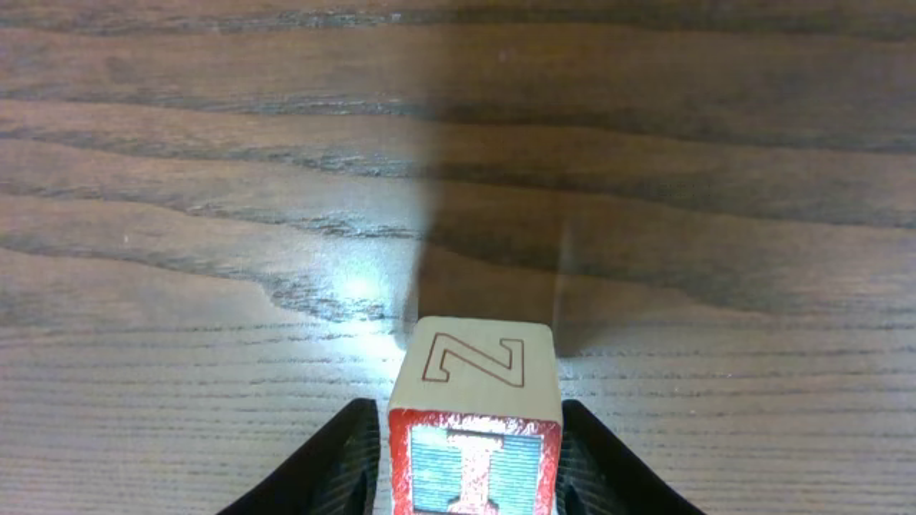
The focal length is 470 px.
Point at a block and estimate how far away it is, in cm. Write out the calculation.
Location: (475, 412)
Edges: (388, 415), (561, 415)
Apparent size = 561 - 388 = 173 px
Actual size ≈ 2.9 cm
Distance from the camera = focal length × actual size / apparent size = 470 × 2.9 / 173 = 7.9 cm
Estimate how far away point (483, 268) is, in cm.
10.0
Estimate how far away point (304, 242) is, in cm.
10.1
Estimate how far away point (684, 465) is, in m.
0.117
